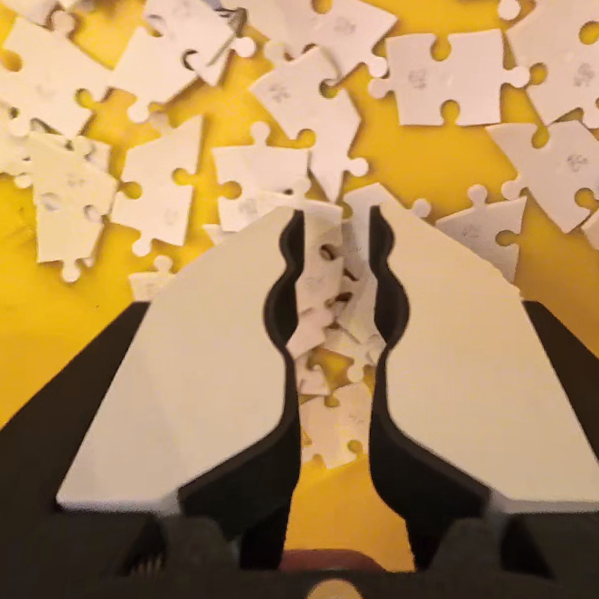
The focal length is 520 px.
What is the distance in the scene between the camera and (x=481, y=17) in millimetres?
129

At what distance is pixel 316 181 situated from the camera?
152mm

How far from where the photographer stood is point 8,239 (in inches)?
6.56

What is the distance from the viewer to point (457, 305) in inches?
3.59

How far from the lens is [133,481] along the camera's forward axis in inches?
2.71
